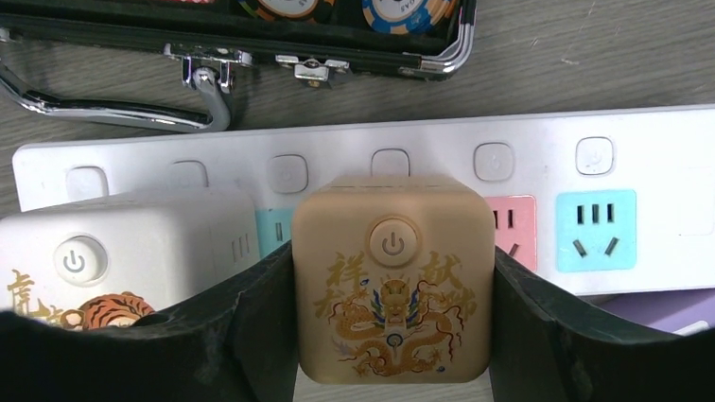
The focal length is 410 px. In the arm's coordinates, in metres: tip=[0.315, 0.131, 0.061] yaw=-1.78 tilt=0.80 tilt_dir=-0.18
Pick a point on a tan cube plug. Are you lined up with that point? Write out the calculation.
Tan cube plug: pixel (393, 245)
Where the gripper would land if lowered straight down: (394, 250)
Error right in the image ≈ 0.002 m
Error up in the image ≈ 0.010 m
Image right, in the arm's axes = (cos(yaw), sin(yaw)) = (cos(-1.78), sin(-1.78)) = (-0.208, -0.978)
Image up, in the arm's axes = (-sin(yaw), cos(yaw)) = (0.978, -0.208)
Move = error right · image right + error up · image up = 0.002 · (-0.208, -0.978) + 0.010 · (0.978, -0.208) = (0.009, -0.004) m
Goal = tip + move = (0.315, 0.131) + (0.009, -0.004) = (0.324, 0.127) m
Distance to move = √(0.009² + (-0.004)²) = 0.010 m
Lined up (within 0.02 m)? 0.010 < 0.02, so yes
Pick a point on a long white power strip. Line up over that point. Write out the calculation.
Long white power strip: pixel (627, 172)
Where the gripper would land if lowered straight down: (394, 250)
Error right in the image ≈ 0.095 m
Error up in the image ≈ 0.028 m
Image right, in the arm's axes = (cos(yaw), sin(yaw)) = (cos(-1.78), sin(-1.78)) = (-0.208, -0.978)
Image up, in the arm's axes = (-sin(yaw), cos(yaw)) = (0.978, -0.208)
Move = error right · image right + error up · image up = 0.095 · (-0.208, -0.978) + 0.028 · (0.978, -0.208) = (0.008, -0.099) m
Goal = tip + move = (0.315, 0.131) + (0.008, -0.099) = (0.323, 0.032) m
Distance to move = √(0.008² + (-0.099)²) = 0.099 m
Lined up to begin with (within 0.02 m)? 0.099 ≥ 0.02, so no
